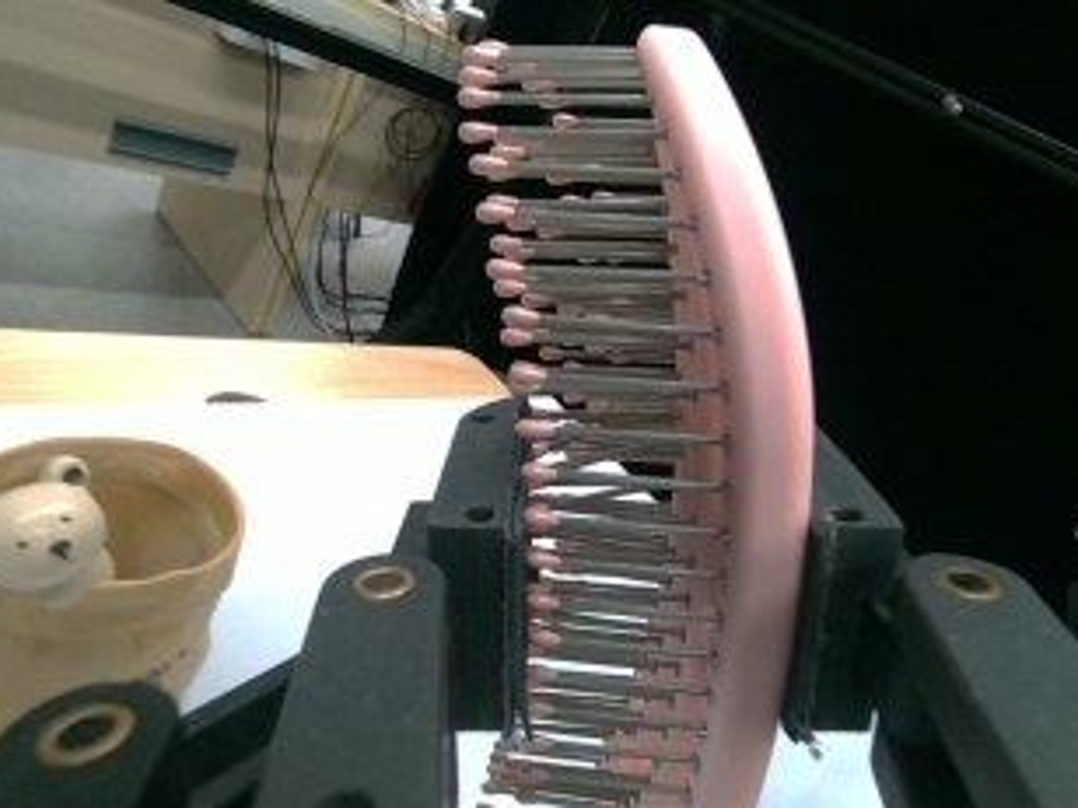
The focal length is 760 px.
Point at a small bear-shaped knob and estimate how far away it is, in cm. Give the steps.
Position in the image: (29, 543)
Opposite edges: (1, 493), (63, 602)
Size in pixels = sqrt((63 - 1)^2 + (602 - 493)^2) = 125 px
Physical size ≈ 3.2 cm
Depth = focal length * physical size / size in pixels = 760 * 3.2 / 125 = 19.5 cm
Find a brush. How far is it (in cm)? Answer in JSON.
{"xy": [659, 750], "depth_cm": 9.1}
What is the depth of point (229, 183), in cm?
147.0
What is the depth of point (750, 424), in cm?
7.9
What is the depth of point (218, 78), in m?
1.329
